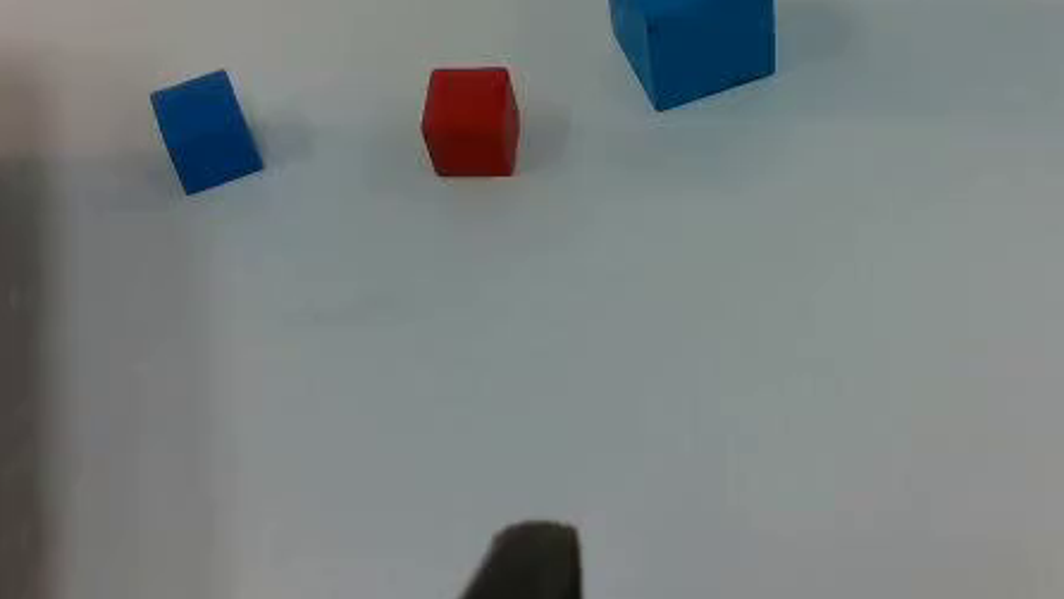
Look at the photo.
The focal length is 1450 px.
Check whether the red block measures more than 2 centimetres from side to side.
yes

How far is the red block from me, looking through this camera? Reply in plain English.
The camera sees the red block at a depth of 51.2 centimetres.

